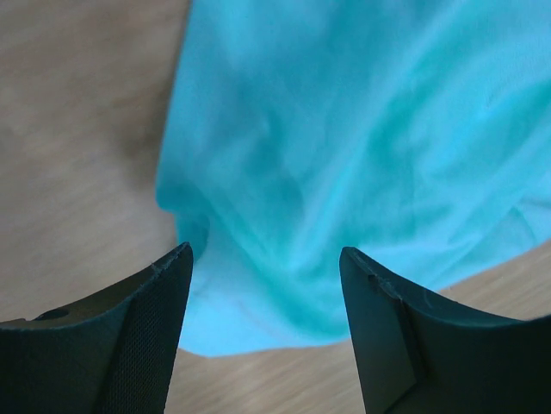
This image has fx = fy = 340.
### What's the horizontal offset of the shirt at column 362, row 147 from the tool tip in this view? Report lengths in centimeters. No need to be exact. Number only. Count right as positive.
+5

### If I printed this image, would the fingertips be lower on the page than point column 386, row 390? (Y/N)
N

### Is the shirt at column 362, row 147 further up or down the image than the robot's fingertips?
up

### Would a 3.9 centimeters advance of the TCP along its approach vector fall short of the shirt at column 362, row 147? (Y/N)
Y

